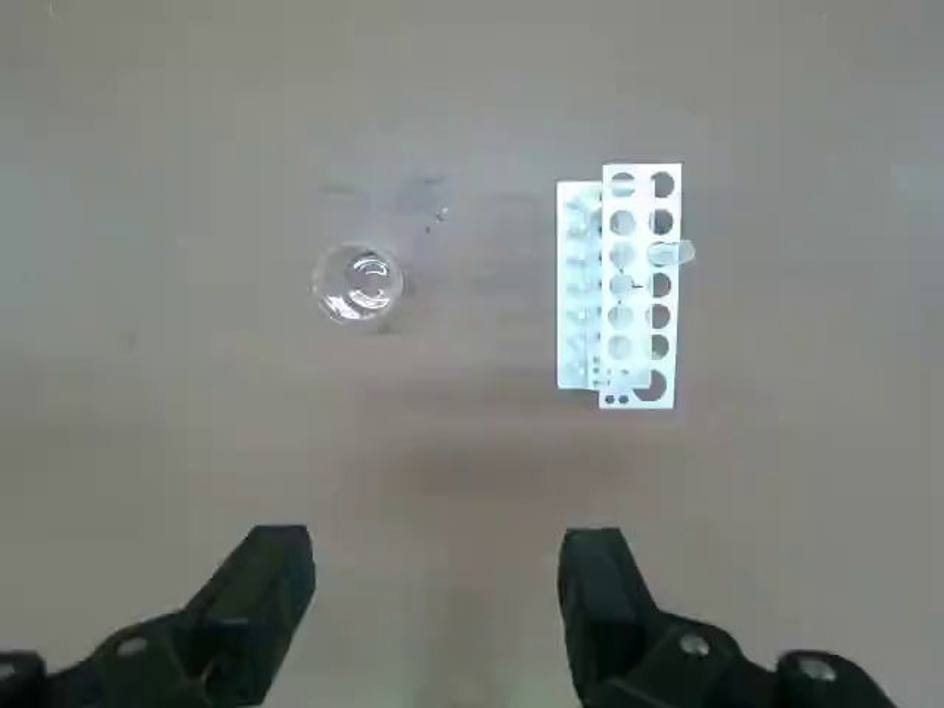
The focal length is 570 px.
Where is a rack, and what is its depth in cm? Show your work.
Pixel: (623, 283)
Opposite edges: (619, 164), (619, 407)
Size in the image = 407 - 164 = 243 px
True size ~ 22.0 cm
Depth = focal length * true size / size in the image = 570 * 22.0 / 243 = 51.6 cm
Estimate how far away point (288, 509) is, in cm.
65.5
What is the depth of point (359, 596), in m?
0.67
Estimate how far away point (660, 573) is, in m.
0.66
